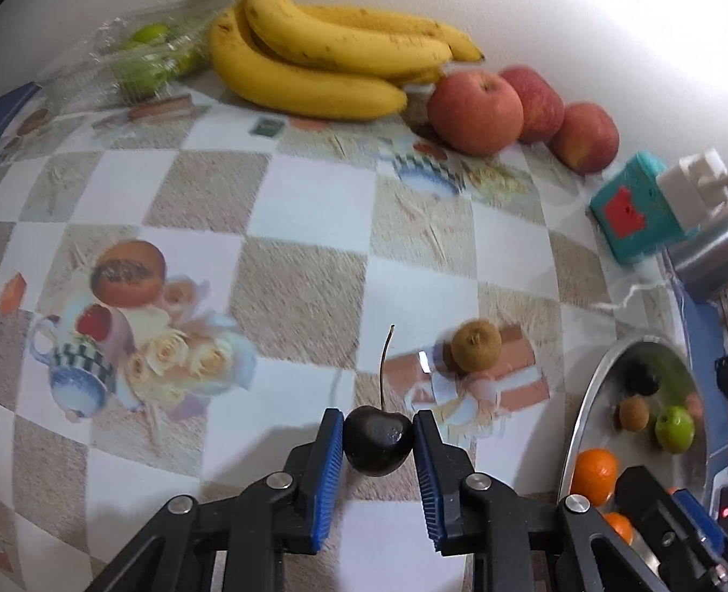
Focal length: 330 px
1. Estimate the true distance between the dark cherry @ (377, 447) and the steel bowl @ (584, 414). Tell me briefly.
It comes to 11.2 cm.
2. depth of the small brown fruit @ (475, 348)
Tell me briefly.
The camera is 14.6 cm from the small brown fruit @ (475, 348).
3. Find the depth of the surface at (420, 439). Tell me briefly.
Approximately 9.6 cm.
4. I'd like the distance from the camera to the steel bowl @ (584, 414). Tell me briefly.
Roughly 13.4 cm from the viewpoint.
5. Please report the distance between the lens and the checked tablecloth @ (310, 210). Tell me briefly.
Looks like 17.7 cm.
6. The small brown fruit @ (475, 348) is how far from the checked tablecloth @ (310, 210)? Tell me briefly.
Straight line: 11.2 cm.
7. Would you say the dark cherry @ (377, 447) lies more than 4 cm from where the camera is?
Yes
